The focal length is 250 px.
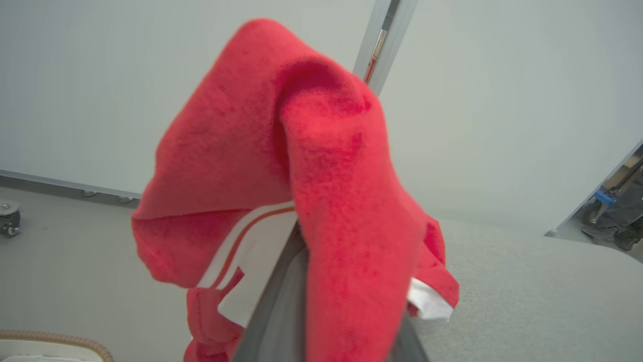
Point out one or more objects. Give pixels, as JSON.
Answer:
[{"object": "cloth", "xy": [312, 165]}]

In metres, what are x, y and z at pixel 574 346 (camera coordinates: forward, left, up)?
(0.322, -0.354, -0.232)

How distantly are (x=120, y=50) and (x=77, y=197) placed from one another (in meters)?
0.466

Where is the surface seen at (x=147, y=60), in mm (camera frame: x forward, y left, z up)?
(514, 373, 257)

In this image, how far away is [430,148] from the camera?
71.1 centimetres

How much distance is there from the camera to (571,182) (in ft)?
2.750

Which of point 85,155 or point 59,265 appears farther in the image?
point 85,155

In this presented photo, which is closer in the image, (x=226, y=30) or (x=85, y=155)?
(x=226, y=30)

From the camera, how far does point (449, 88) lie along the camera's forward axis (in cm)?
61.9

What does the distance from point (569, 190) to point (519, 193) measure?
213mm

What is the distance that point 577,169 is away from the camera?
81.0 cm

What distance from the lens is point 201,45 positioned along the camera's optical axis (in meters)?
0.510

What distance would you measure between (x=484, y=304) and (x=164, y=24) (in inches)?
29.37

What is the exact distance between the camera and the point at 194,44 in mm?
508

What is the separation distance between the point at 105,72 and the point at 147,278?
0.473m

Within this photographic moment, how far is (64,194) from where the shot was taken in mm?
671

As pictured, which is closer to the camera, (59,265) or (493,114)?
(59,265)

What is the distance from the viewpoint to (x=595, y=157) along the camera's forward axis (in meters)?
0.785
